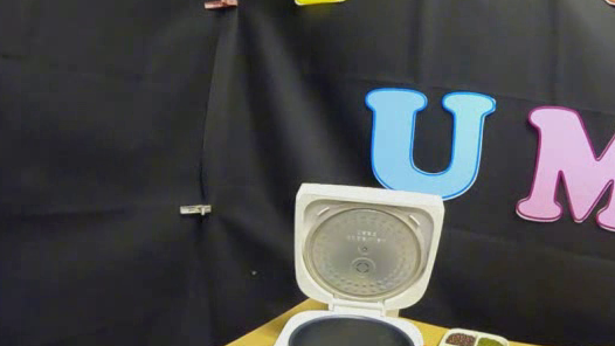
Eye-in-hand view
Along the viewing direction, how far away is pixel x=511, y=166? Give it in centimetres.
Estimated at 78.8 centimetres.
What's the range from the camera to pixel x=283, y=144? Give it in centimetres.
Maybe 106.6 centimetres.
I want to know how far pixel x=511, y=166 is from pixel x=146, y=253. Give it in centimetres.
Roughly 100.6 centimetres.
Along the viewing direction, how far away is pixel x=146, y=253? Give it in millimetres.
Approximately 985 millimetres.
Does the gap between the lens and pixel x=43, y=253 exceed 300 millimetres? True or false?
True
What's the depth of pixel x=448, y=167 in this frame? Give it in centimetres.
Its depth is about 86.5 centimetres.
